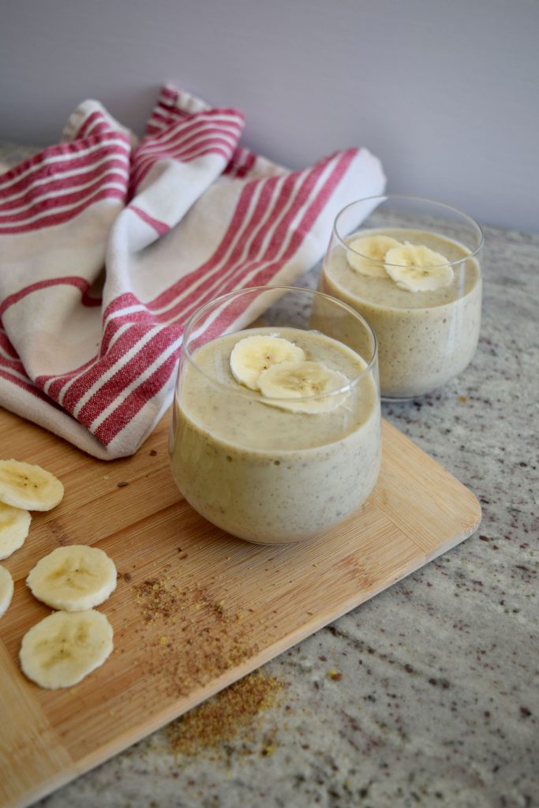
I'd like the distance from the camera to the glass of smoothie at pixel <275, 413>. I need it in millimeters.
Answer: Approximately 470 millimeters
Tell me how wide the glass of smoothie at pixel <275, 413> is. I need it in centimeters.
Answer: Approximately 9.9 centimeters
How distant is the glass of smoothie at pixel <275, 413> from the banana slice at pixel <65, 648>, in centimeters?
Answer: Approximately 11.7 centimeters
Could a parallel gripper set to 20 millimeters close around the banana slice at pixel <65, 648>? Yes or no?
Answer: No
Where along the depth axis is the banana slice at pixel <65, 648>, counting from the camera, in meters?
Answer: Approximately 0.459 meters
